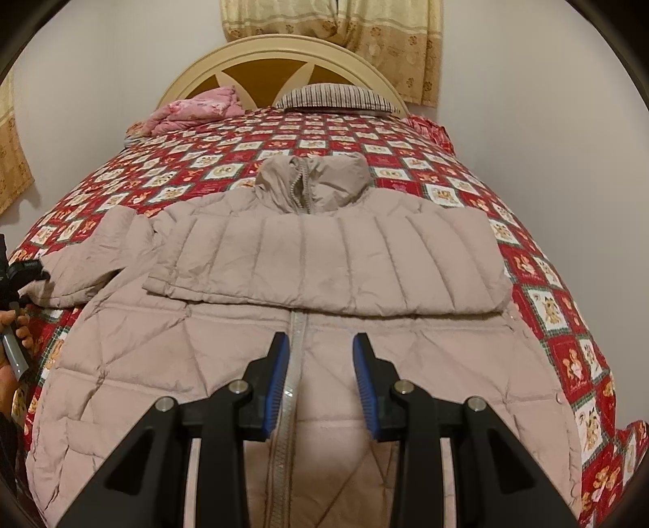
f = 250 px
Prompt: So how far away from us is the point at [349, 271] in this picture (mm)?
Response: 229

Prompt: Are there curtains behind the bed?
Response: Yes, there are.

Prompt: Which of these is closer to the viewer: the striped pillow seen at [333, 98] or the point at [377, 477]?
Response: point at [377, 477]

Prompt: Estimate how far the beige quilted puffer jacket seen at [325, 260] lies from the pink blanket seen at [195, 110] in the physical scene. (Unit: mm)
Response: 1246

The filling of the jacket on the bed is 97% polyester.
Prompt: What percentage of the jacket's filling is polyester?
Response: 97%

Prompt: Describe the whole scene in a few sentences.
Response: A light-coloured quilted jacket is laid out on a bed with a red patterned cover, with one sleeve folded across its front. A striped pillow and a bundle of pink fabric lie near the curved headboard, below patterned curtains. Two black gripper jaws with blue inner pads reach in from the bottom, and a hand holding a dark device shows at the left edge.

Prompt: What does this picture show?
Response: It shows a gripper's two jaws over a partly folded puffer jacket on a bed.

